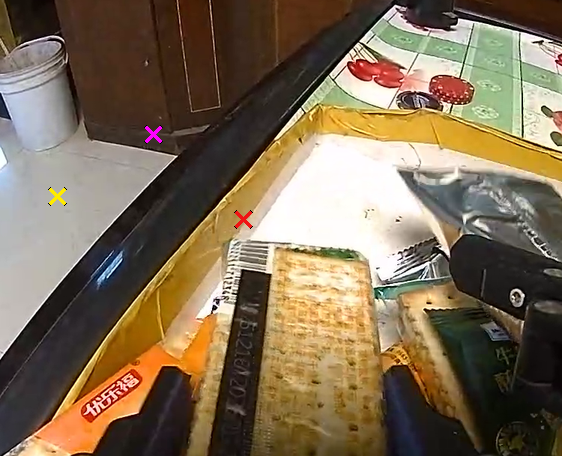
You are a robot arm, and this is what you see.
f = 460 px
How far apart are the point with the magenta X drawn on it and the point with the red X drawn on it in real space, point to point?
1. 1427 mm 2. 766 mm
1
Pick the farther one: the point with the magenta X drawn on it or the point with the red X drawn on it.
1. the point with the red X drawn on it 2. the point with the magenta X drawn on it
2
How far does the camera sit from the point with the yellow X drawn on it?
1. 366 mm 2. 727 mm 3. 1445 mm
3
